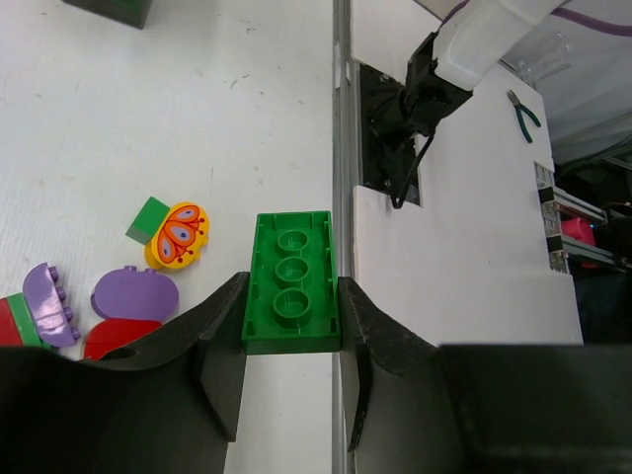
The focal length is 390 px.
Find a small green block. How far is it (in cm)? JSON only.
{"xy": [149, 218], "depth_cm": 32.7}
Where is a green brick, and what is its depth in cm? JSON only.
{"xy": [291, 281], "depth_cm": 14.0}
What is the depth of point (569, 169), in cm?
260.7
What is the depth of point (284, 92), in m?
0.48
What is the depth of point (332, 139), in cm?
51.1
